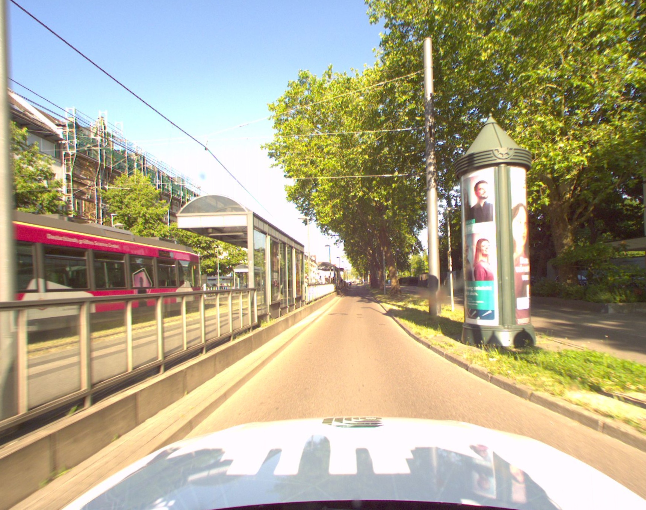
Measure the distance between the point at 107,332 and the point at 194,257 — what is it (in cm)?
778

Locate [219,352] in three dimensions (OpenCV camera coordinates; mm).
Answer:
(-1631, 1548, 5867)

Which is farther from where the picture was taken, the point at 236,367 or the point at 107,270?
the point at 107,270

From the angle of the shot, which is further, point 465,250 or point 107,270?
point 107,270

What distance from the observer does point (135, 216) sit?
38.0m

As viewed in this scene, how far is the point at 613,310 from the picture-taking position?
11759 mm

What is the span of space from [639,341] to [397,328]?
6.57 m

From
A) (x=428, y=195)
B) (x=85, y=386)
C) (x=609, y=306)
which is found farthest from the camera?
(x=428, y=195)

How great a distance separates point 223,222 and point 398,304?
15264 millimetres

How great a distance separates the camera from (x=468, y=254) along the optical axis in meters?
8.30

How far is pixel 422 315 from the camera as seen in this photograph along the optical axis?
1510 cm

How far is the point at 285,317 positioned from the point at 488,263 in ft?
20.1

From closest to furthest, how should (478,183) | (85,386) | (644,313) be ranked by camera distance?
(85,386) → (478,183) → (644,313)

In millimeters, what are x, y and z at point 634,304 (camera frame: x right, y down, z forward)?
(10696, 1662, 11675)

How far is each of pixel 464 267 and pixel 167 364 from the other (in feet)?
22.1

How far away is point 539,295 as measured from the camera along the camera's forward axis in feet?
53.8

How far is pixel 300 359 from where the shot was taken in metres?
7.33

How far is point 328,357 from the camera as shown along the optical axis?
24.2 feet

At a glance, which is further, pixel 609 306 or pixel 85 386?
pixel 609 306

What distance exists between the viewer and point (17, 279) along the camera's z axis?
9.55ft

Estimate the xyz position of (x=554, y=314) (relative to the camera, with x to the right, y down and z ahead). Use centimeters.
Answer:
(813, 205, 1211)

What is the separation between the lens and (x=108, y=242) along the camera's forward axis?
1263cm

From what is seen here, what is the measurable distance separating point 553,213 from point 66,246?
18562mm
